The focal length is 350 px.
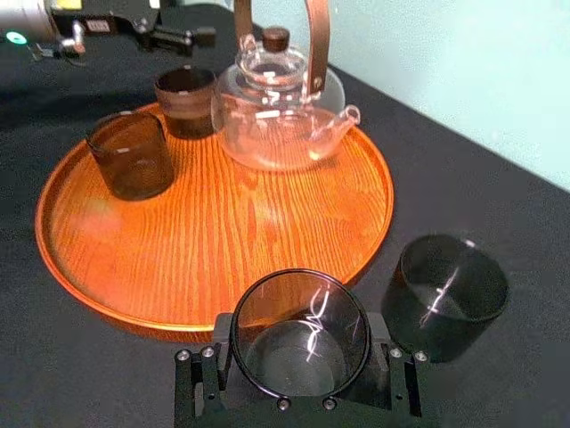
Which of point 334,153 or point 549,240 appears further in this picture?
point 334,153

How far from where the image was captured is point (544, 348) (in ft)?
0.795

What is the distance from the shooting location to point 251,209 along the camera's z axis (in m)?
0.334

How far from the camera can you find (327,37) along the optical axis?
0.926 ft

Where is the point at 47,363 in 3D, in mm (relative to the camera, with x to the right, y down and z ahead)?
(-161, 97, 233)

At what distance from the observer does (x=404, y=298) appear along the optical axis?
0.226 meters

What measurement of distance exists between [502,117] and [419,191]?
136mm

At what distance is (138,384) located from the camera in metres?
0.224

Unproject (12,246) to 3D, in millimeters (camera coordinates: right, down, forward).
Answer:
(-239, 24, 303)

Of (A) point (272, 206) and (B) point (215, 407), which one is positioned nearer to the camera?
(B) point (215, 407)

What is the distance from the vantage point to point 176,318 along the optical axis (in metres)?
0.254

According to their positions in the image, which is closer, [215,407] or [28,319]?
[215,407]

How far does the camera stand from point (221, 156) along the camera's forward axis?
1.290 feet

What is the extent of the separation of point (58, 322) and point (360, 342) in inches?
8.63

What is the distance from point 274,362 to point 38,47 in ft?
1.247

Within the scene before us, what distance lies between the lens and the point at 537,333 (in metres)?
0.250

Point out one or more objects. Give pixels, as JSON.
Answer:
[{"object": "dark smoked glass", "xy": [298, 334]}]

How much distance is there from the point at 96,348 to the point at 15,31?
0.982 ft
